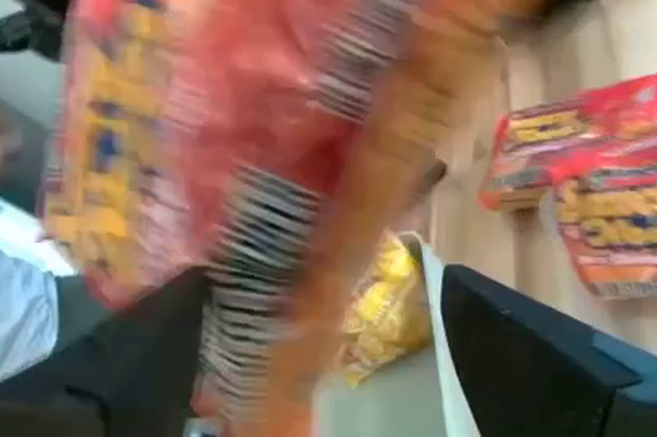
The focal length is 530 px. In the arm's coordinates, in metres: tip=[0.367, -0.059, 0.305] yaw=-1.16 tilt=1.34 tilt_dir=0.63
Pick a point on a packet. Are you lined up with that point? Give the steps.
Packet: at (283, 149)
Going straight down, the gripper lands at: (327, 286)
Gap right in the picture ≈ 0.011 m (as if seen from straight overhead; perspective puts the point's pixel left of the landing spot)
Gap up in the picture ≈ 0.012 m
Picture right, in the arm's axes = (cos(yaw), sin(yaw)) = (cos(-1.16), sin(-1.16)) = (0.399, -0.917)
Picture up, in the arm's axes = (-sin(yaw), cos(yaw)) = (0.917, 0.399)
Move = gap right × picture right + gap up × picture up = 0.011 × (0.399, -0.917) + 0.012 × (0.917, 0.399) = (0.015, -0.005) m
New position = tip + move = (0.367, -0.059) + (0.015, -0.005) = (0.382, -0.064) m
Distance to move = √(0.015² + (-0.005)²) = 0.016 m
Lined up (within 0.02 m)? 0.016 < 0.02, so yes
